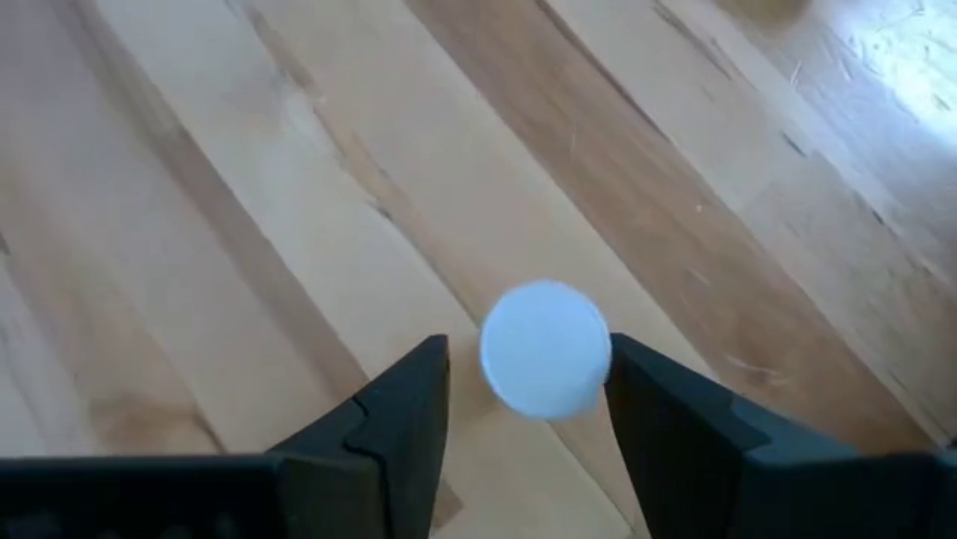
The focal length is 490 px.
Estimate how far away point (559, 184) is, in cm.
17.0
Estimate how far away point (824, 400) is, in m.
0.166
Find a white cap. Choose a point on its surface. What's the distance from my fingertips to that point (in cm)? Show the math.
Where the fingertips would meet: at (535, 353), depth ≈ 10.9 cm
White cap: at (546, 339), depth ≈ 9.5 cm
Ahead = object depth − fingertip depth = 9.5 − 10.9 = -1.4 cm
Right of the fingertips ≈ 0.1 cm
Down from the fingertips ≈ -0.5 cm
Straight-line distance = √(ahead² + right² + down²) = √((-1.4)² + 0.1² + (-0.5)²) = 1.5 cm
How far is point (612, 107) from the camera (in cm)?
17.8
